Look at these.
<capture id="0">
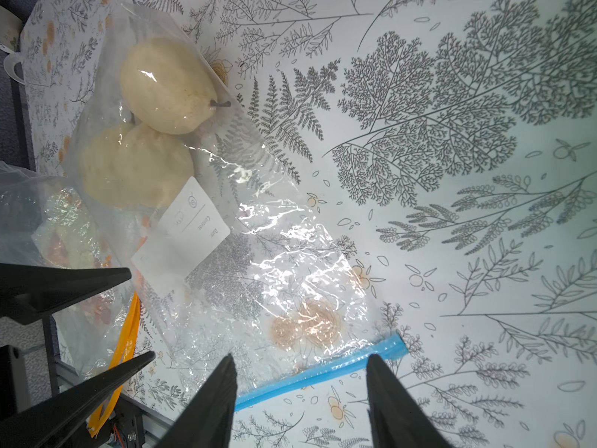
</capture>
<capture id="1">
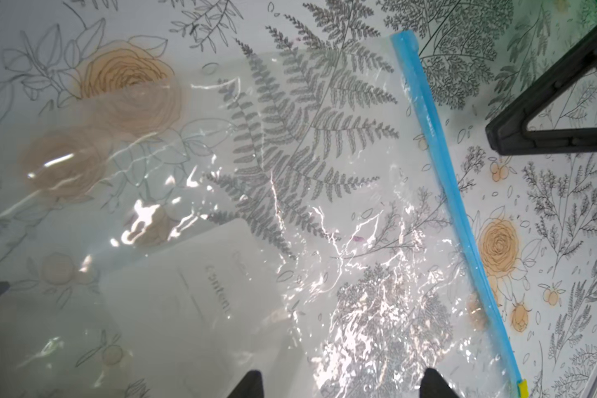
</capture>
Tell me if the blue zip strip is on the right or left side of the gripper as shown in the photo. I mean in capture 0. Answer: right
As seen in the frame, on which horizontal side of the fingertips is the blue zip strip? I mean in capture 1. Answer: right
